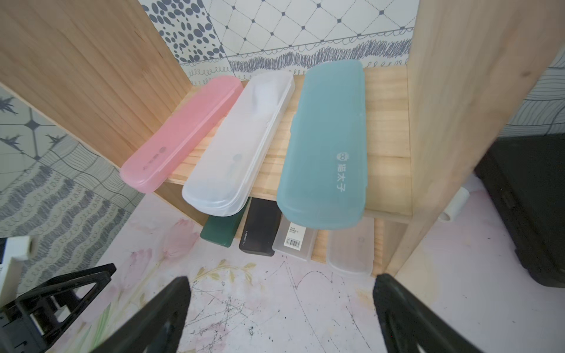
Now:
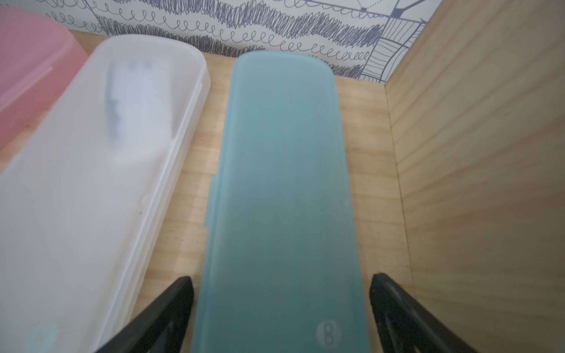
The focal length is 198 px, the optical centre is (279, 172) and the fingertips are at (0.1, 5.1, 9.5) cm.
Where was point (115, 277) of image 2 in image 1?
[256, 149]
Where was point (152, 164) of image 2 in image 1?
[268, 116]
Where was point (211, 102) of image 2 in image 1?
[295, 94]
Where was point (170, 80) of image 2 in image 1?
[277, 85]
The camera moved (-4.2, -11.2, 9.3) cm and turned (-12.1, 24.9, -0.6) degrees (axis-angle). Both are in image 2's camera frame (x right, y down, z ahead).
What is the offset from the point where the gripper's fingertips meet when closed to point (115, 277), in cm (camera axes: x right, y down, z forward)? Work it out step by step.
Same point in image 1: (256, 149)
Lens distortion: small
Without the rotation = (256, 149) rotated by (12.1, -24.9, 0.6) degrees = (153, 95)
Parallax in y = 95 - 277 = -182 px
Pixels from centre = 95 - 172 = -77 px
Depth = (focal length × move down - pixels from centre × move ahead) / parallax = (198 × (-11.2) - (-77) × 9.3) / (-182) = (-2217.6 - (-716.1)) / (-182) = -1501.5 / (-182) = 8.2 cm
Right of the camera ≈ -6.8 cm
Down from the camera ≈ 4.1 cm
From the fingertips = (right, down, depth) - fingertips = (-6.8, 4.1, 8.2) - (0.1, 5.1, 9.5) = (-6.9, -1.0, -1.3) cm
Between the fingers? no
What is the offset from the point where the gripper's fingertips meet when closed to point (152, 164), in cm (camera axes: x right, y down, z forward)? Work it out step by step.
Same point in image 1: (268, 116)
Lens distortion: small, but non-square pixels can throw off triangulation
Depth by eye ≈ 10.4 cm
Right of the camera = (x - centre x) × depth / focal length = (152 - 279) × 10.4 / 198 = -6.7 cm
Down from the camera = (y - centre y) × depth / focal length = (164 - 172) × 10.4 / 198 = -0.4 cm
From the fingertips = (right, down, depth) - fingertips = (-6.7, -0.4, 10.4) - (0.1, 5.1, 9.5) = (-6.8, -5.5, 0.9) cm
Between the fingers? no
